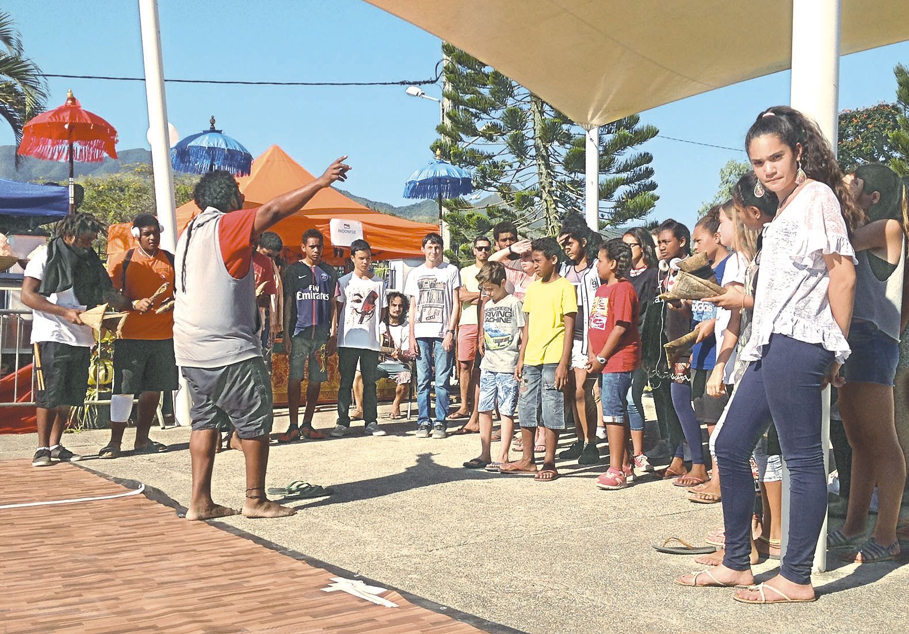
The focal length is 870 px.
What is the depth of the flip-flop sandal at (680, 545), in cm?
396.3
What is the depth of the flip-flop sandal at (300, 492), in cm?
545.7
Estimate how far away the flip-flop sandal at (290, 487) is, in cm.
550.0
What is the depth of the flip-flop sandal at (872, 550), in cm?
377.1
